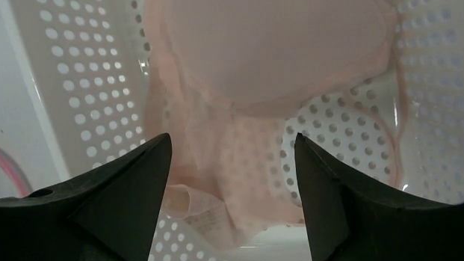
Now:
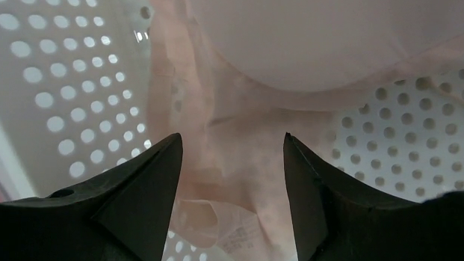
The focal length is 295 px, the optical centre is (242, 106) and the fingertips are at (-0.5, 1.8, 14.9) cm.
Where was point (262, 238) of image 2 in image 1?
[228, 223]
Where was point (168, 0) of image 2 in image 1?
[161, 39]
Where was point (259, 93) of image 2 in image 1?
[224, 106]
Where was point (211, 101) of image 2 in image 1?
[191, 111]
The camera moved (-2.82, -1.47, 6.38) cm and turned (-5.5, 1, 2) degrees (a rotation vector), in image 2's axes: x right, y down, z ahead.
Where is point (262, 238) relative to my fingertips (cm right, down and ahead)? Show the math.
Same point in image 1: (228, 223)
Lens distortion: small
Without the rotation = (228, 223) rotated by (5.5, -1, -2) degrees = (227, 192)
Shift in y = 192 - 238 = -46 px
Pixels from centre = 192 - 106 = 86 px
Depth = (focal length * move down - pixels from centre * move ahead) / shift = (295 * (-1.47) - 86 * 6.38) / (-46) = (-433.65 - 548.68) / (-46) = -982.33 / (-46) = 21.4 cm
Right of the camera = (x - centre x) * depth / focal length = (262 - 242) * 21.4 / 295 = 1.5 cm
Down from the camera = (y - centre y) * depth / focal length = (238 - 106) * 21.4 / 295 = 9.6 cm
Offset = (right, down, depth) - fingertips = (1.5, 9.6, 21.4) - (-0.5, 1.8, 14.9) = (2.0, 7.8, 6.5) cm
If I closed now, would that point be between the fingertips? no
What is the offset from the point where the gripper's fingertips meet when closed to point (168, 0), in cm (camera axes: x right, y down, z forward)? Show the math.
Same point in image 1: (161, 39)
Lens distortion: small
Without the rotation = (161, 39) rotated by (5.5, -1, -2) degrees = (150, 11)
Shift in x = 150 - 168 = -18 px
Pixels from centre = 150 - 242 = -92 px
Depth = (focal length * move right - pixels from centre * move ahead) / shift = (295 * (-2.82) - (-92) * 6.38) / (-18) = (-831.9 - (-586.96)) / (-18) = -244.94 / (-18) = 13.6 cm
Right of the camera = (x - centre x) * depth / focal length = (168 - 242) * 13.6 / 295 = -3.4 cm
Down from the camera = (y - centre y) * depth / focal length = (0 - 106) * 13.6 / 295 = -4.9 cm
Offset = (right, down, depth) - fingertips = (-3.4, -4.9, 13.6) - (-0.5, 1.8, 14.9) = (-2.9, -6.7, -1.3) cm
If I closed now, would that point be between the fingertips? no
